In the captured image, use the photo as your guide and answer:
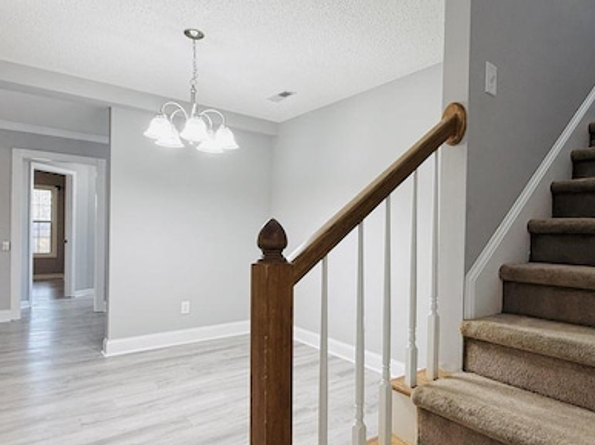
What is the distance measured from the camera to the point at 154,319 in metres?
4.20

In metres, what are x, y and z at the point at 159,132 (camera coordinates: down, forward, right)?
(-0.60, 2.89, -0.90)

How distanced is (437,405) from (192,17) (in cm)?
250

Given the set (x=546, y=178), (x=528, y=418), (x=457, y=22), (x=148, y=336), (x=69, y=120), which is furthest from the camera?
(x=69, y=120)

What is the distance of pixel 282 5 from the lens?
2401 mm

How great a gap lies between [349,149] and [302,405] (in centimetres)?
229

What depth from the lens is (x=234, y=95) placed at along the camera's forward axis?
4.03 m

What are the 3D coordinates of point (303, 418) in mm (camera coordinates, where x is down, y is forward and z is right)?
(1244, 2532, 51)

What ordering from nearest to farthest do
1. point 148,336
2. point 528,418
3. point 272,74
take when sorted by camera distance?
point 528,418
point 272,74
point 148,336

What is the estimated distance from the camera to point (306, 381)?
3171mm

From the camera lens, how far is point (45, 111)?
15.7 feet

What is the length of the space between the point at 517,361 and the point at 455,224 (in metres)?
0.52

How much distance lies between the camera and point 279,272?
1059 mm

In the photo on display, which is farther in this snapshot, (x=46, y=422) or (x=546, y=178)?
(x=46, y=422)

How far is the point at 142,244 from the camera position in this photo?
418 cm

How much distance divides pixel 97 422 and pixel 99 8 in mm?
2453

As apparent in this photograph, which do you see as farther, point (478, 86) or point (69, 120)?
point (69, 120)

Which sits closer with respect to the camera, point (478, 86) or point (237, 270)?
point (478, 86)

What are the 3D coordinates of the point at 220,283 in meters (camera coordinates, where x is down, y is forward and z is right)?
(0.69, 4.64, -0.82)

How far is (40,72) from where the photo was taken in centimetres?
357

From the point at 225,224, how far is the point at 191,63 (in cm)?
186

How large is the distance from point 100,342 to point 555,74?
178 inches

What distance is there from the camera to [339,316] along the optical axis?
3829 millimetres
